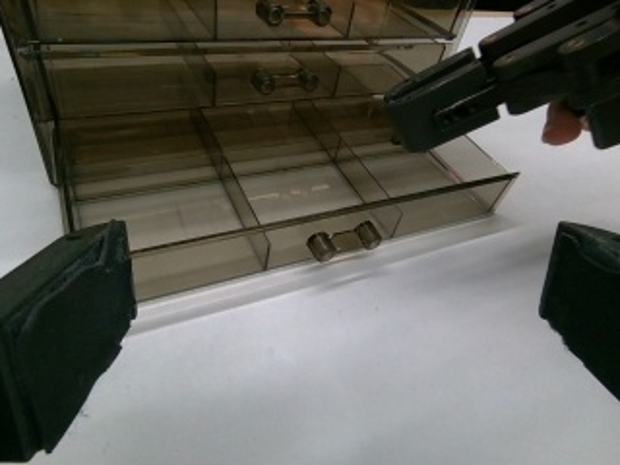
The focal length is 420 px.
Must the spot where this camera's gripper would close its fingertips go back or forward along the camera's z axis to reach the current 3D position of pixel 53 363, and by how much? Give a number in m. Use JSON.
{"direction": "back", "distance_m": 0.054}

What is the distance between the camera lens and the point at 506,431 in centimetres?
16.1

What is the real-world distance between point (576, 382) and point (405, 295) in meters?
0.081

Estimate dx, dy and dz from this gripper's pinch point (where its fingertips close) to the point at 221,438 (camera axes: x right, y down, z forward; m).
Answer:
(-0.039, 0.062, 0.028)

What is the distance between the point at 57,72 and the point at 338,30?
0.436 ft

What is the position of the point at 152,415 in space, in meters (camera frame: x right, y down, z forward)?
(-0.054, 0.062, 0.142)

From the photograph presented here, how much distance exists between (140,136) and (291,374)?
0.168m

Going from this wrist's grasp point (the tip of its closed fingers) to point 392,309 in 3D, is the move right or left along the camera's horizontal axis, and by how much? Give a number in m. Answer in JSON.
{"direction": "right", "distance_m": 0.028}

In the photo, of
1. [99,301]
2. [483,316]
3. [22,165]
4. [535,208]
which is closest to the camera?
[99,301]

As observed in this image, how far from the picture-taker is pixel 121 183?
21.8cm

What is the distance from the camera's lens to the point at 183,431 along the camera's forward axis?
0.141 meters

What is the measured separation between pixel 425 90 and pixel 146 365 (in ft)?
0.490

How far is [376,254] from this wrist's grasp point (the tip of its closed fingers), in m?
0.104

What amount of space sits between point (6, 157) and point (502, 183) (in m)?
0.268

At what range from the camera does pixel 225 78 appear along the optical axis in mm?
209

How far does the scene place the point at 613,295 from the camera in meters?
0.073

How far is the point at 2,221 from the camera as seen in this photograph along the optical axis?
0.623ft

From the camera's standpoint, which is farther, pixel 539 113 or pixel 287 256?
pixel 539 113

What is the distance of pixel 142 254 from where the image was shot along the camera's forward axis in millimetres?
151

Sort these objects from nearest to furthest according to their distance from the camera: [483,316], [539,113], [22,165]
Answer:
[483,316], [22,165], [539,113]

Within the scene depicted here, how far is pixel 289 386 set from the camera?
0.519 feet

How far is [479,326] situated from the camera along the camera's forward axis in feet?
0.637

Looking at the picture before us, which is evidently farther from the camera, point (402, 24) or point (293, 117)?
point (293, 117)

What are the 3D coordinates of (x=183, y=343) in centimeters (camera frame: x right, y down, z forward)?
(-4.9, 4.3, 16.3)

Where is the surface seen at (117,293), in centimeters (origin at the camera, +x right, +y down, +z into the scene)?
(-3.4, 1.1, 7.5)

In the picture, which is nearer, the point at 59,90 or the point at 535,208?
the point at 59,90

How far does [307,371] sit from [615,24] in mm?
154
